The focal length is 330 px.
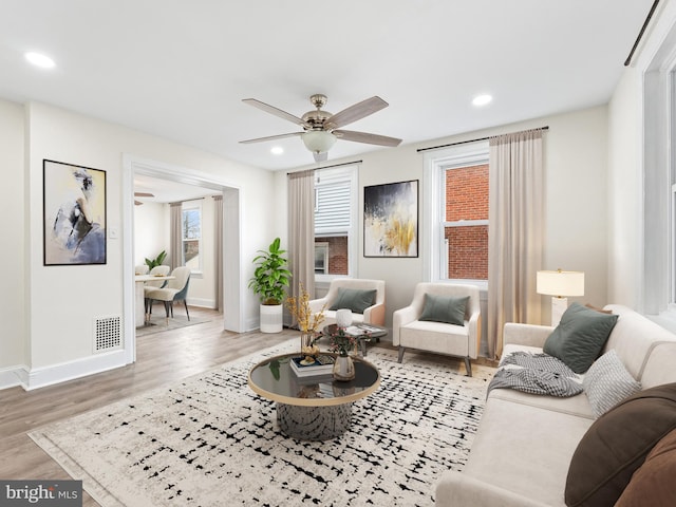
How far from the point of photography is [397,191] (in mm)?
4547

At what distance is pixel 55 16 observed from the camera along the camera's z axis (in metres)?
2.00

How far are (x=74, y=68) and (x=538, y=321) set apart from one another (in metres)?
4.89

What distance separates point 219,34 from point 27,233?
265 centimetres

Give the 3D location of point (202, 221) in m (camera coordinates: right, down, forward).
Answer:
(-3.25, -0.77, 7.82)

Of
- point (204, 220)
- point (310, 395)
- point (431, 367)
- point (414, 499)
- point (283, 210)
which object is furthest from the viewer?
point (204, 220)

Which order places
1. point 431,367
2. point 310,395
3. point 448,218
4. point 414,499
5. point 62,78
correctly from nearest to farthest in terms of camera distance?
point 414,499 → point 310,395 → point 62,78 → point 431,367 → point 448,218

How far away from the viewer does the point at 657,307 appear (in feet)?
7.27

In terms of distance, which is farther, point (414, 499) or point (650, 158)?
point (650, 158)

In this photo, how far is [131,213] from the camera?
377 cm

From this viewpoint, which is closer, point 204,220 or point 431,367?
point 431,367

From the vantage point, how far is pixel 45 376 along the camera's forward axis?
311cm

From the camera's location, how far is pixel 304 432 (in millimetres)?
2127

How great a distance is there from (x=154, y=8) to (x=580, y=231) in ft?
13.5

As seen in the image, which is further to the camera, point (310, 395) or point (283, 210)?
point (283, 210)

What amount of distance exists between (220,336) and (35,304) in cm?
228

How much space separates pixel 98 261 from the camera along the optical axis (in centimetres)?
350

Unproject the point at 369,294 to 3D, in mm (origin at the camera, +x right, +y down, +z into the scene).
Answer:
(421, 549, 4414)

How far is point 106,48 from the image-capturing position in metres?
2.31

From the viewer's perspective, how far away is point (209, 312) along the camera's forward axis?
7156 mm

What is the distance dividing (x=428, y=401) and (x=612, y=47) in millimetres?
2990

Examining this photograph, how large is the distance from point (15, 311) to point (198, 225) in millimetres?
5087

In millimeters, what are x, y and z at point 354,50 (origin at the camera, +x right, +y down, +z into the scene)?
(118, -1463, 2352)
